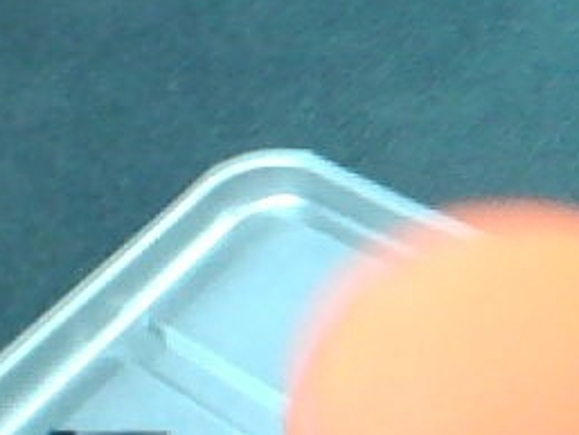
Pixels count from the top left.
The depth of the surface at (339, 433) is 83 mm.
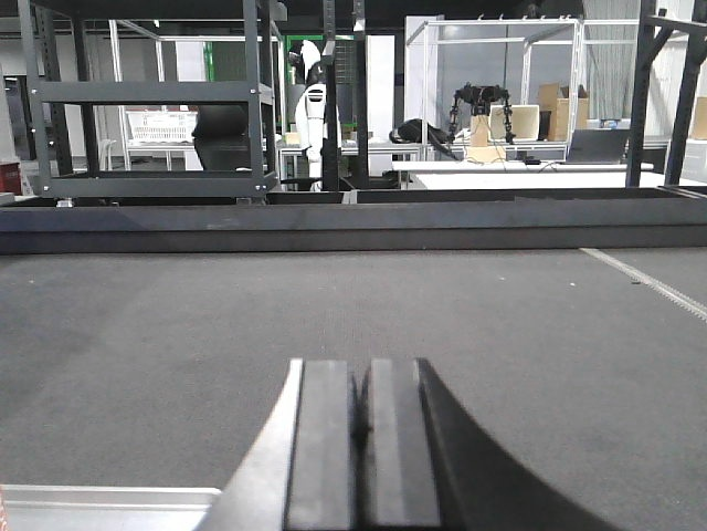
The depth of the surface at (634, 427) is 421 mm.
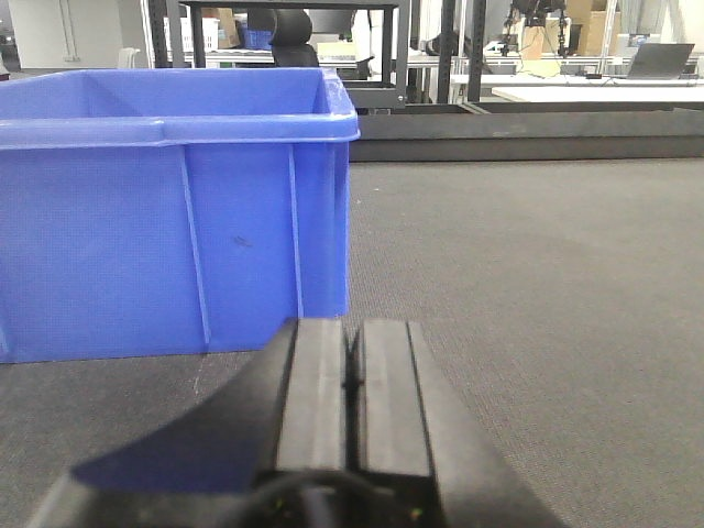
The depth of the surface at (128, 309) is 370 mm.
